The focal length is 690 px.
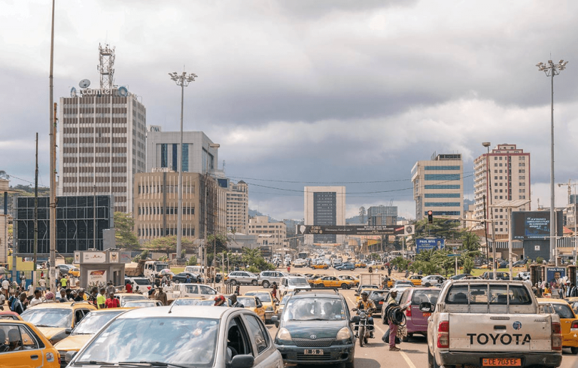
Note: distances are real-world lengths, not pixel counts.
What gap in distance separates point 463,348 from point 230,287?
51.3 metres

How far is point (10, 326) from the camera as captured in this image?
10359 millimetres

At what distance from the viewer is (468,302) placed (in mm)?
13109

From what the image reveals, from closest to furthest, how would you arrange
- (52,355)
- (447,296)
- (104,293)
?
(52,355) < (447,296) < (104,293)

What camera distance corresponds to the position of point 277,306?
32.1m

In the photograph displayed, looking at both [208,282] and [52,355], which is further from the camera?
[208,282]

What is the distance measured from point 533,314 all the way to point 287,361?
207 inches

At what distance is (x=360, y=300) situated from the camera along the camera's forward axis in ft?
72.2

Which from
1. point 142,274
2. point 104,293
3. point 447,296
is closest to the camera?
point 447,296

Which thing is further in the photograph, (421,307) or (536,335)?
(421,307)

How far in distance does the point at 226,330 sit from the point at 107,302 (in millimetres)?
15812

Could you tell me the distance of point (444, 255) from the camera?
7938 centimetres

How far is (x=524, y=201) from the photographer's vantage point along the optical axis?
37.1m

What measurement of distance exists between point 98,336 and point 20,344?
4157 mm

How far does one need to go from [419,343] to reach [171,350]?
1520cm

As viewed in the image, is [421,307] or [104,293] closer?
[421,307]

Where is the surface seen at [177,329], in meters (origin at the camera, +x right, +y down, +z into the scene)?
(-1.13, 1.47, 6.93)

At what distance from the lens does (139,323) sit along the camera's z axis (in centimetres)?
705

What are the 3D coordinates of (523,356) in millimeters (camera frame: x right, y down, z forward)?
(3818, 2807, 11164)

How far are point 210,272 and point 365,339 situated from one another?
58.3 m

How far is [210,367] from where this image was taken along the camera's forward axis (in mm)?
6477

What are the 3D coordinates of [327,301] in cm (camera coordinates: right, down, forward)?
(91, 280, 1636)

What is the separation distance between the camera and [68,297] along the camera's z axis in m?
26.8
